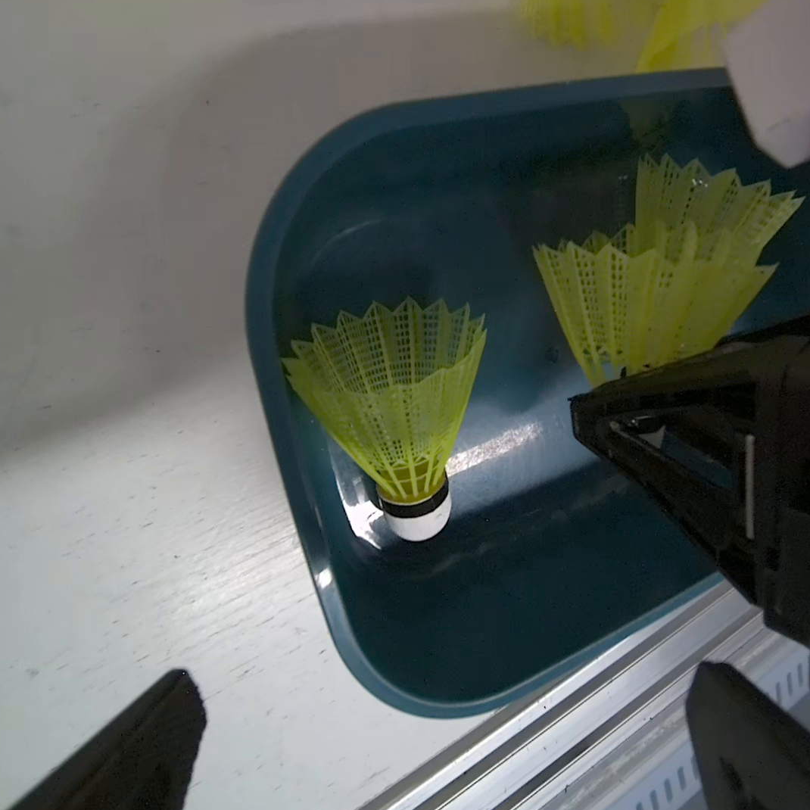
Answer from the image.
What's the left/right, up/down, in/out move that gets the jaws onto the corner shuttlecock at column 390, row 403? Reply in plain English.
You'd move 0.7 in to the left, 0.9 in up and 2.7 in forward.
